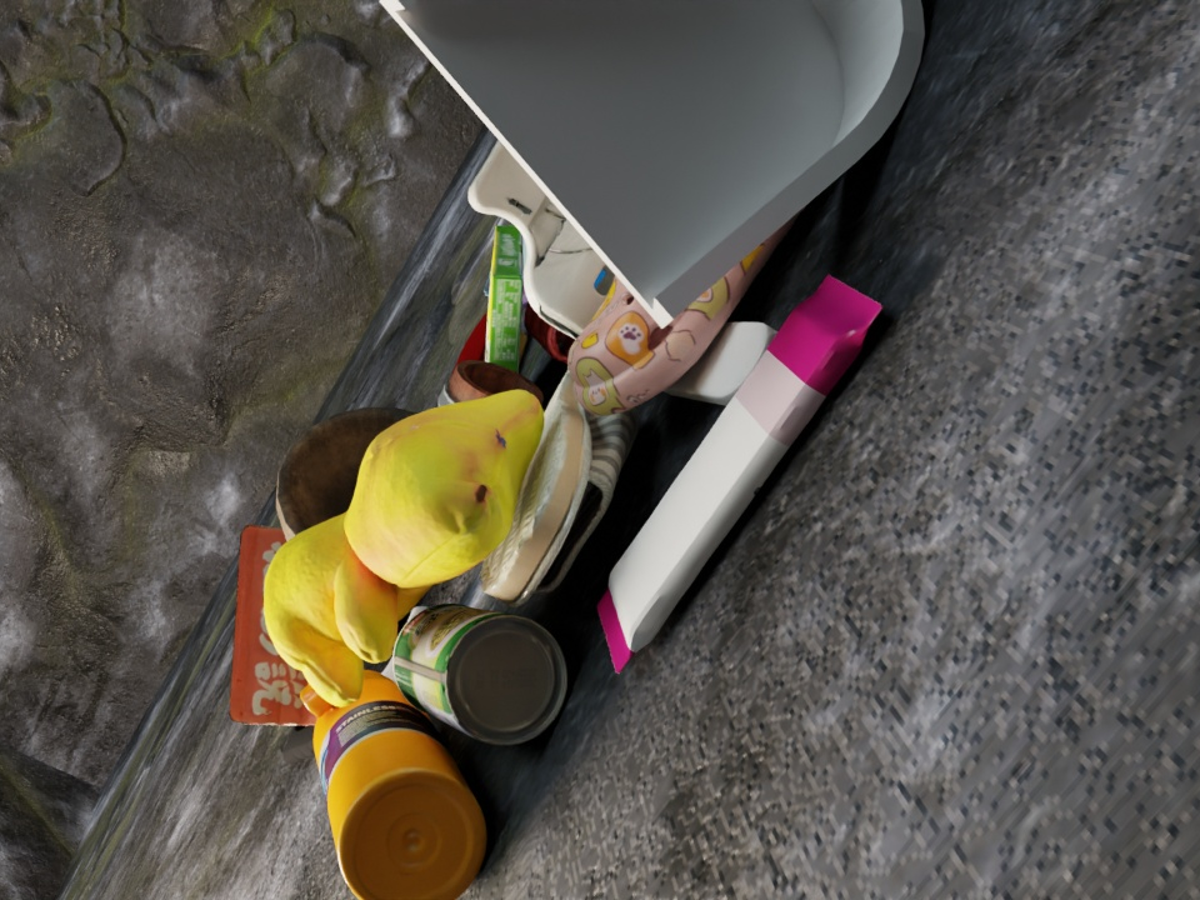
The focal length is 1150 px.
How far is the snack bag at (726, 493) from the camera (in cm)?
52.4
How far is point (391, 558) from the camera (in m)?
0.594
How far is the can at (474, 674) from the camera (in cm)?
63.1
